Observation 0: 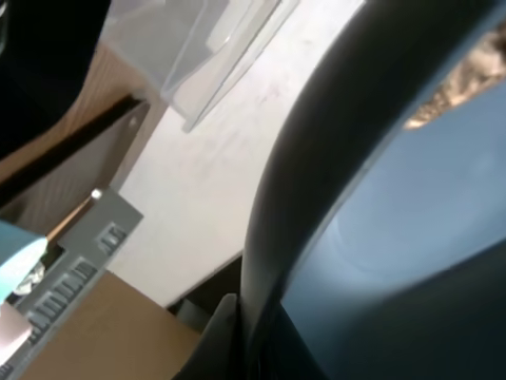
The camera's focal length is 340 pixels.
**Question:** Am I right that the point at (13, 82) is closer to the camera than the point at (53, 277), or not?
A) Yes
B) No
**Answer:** A

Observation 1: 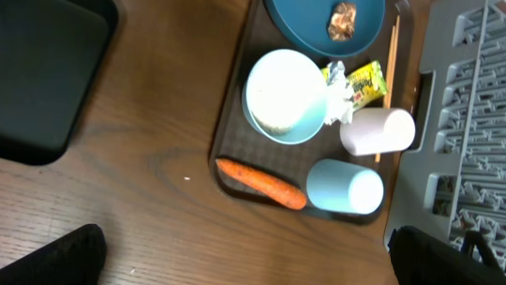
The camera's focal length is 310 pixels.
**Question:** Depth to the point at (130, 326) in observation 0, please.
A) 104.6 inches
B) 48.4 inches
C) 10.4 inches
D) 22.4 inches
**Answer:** B

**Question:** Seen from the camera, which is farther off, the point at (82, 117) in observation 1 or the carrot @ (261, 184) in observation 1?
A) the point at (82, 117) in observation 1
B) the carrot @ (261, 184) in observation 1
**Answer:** B

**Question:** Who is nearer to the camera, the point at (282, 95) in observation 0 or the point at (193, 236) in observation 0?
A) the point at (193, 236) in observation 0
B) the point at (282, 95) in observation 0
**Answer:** B

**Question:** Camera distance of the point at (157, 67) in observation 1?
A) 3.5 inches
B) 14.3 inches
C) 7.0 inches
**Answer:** B

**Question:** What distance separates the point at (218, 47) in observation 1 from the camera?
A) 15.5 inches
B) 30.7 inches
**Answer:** A

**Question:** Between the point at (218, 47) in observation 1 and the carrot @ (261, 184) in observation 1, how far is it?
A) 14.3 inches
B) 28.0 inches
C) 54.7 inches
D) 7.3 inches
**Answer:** D

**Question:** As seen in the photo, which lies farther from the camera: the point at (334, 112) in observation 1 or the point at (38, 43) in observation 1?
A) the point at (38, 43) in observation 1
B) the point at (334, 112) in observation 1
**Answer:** B

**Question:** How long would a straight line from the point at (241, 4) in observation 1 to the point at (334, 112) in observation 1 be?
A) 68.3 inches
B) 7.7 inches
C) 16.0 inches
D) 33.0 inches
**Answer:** B

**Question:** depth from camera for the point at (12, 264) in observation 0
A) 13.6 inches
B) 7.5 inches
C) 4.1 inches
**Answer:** A

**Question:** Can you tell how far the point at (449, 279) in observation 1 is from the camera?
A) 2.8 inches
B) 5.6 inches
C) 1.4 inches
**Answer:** A

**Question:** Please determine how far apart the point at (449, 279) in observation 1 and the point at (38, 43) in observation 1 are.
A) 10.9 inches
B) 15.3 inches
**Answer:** B

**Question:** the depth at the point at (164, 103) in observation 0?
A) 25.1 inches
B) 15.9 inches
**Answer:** A

